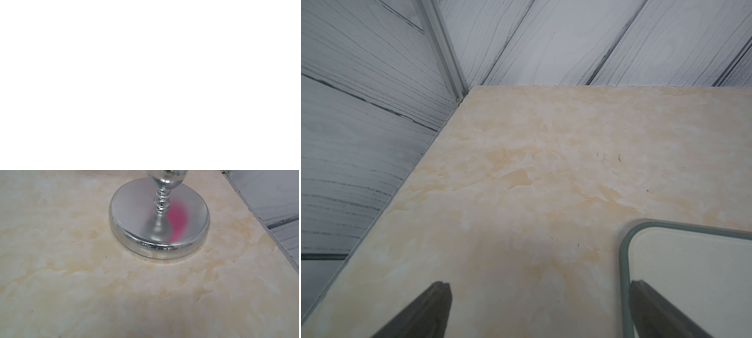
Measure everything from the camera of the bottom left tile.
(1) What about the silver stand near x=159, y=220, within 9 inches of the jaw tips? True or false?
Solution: True.
